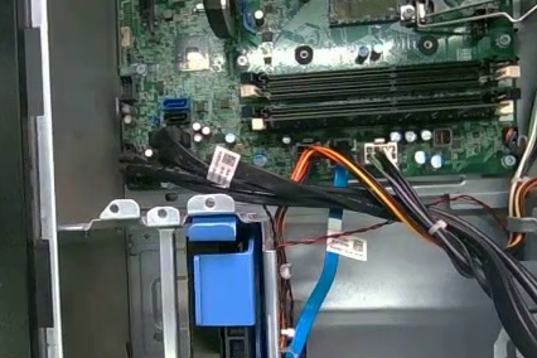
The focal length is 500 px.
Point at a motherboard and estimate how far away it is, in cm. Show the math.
Pixel: (284, 29)
Edge pixels: (119, 43), (514, 43)
Apparent size = 514 - 119 = 395 px
Real size ≈ 24.6 cm
Depth = focal length · real size / apparent size = 500 · 24.6 / 395 = 31.1 cm
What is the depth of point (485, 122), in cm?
30.2
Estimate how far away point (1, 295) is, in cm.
17.6
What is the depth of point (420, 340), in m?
0.33
